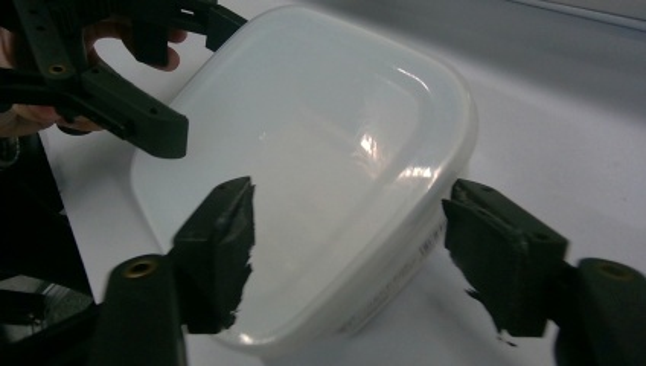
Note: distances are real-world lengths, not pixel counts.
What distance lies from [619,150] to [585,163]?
0.01 meters

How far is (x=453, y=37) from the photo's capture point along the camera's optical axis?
19.1 cm

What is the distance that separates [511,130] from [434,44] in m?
0.07

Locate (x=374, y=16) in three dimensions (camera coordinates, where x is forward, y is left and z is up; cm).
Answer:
(22.5, -3.5, 11.4)

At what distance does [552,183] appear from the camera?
14.0 cm

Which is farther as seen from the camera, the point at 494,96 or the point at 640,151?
the point at 494,96

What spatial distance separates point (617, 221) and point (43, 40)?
0.758 feet

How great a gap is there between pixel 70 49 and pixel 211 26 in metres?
0.08

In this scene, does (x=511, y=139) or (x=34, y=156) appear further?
(x=34, y=156)

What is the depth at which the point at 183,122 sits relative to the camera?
12.8 centimetres

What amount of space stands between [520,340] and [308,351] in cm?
8.7

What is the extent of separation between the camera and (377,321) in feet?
0.47

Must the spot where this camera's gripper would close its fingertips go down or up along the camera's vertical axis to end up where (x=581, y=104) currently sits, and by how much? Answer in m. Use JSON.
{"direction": "up", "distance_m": 0.042}

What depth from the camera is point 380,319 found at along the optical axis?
14.4cm

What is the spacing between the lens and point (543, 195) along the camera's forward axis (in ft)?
0.46

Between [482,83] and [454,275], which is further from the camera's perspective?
[482,83]

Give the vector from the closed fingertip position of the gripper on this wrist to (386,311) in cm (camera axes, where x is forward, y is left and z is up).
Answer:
(3.2, -1.9, -5.0)

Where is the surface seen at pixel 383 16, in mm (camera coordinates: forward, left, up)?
(222, -41, 112)

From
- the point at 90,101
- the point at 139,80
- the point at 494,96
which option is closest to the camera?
the point at 90,101

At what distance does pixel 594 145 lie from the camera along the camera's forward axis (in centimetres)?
13.9

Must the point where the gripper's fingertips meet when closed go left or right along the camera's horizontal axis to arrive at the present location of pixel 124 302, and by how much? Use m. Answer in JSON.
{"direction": "left", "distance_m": 0.044}

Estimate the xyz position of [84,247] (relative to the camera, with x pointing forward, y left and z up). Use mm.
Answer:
(240, 173, -48)

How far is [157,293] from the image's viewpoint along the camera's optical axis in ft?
0.20

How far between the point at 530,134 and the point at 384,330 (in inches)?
4.34

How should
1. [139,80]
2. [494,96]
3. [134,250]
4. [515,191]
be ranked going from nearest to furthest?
[515,191] < [494,96] < [134,250] < [139,80]

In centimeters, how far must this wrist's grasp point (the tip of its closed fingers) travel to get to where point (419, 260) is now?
5.6

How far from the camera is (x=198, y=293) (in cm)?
7.2
